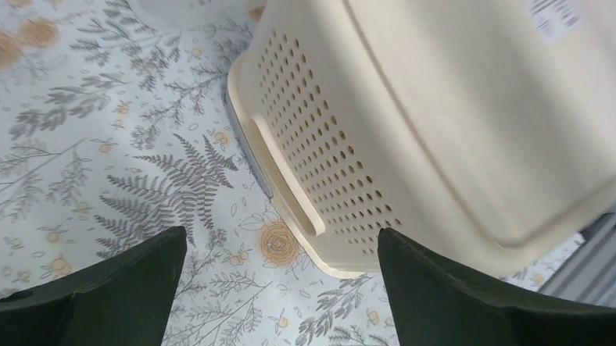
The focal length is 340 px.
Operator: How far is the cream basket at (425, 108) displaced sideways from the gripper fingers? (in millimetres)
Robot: right 73 mm
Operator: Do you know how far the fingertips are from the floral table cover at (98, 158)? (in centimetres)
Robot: 23.6 cm
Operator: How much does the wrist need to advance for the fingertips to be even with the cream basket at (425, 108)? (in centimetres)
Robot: 6.2 cm
